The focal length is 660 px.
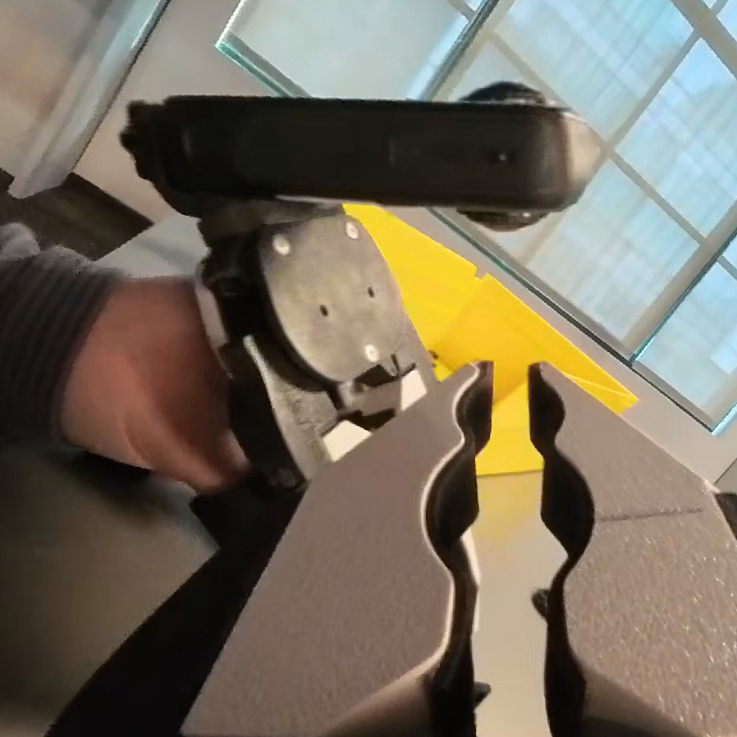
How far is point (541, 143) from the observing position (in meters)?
0.152

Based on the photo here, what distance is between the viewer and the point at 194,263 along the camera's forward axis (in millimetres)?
499

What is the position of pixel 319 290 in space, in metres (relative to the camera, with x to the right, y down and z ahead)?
(-0.011, -0.021, 0.201)

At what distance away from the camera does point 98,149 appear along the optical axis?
281.4cm

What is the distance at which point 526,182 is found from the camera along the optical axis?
15.5 centimetres

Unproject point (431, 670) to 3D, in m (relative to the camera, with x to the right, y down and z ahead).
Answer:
(0.007, 0.032, 0.068)

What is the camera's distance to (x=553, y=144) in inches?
5.97

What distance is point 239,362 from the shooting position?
183 millimetres

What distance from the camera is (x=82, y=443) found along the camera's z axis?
22.0 centimetres

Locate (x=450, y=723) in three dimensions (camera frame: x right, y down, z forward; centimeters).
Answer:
(1.0, 4.2, 7.3)

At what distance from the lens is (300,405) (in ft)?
0.610

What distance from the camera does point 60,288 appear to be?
0.691ft
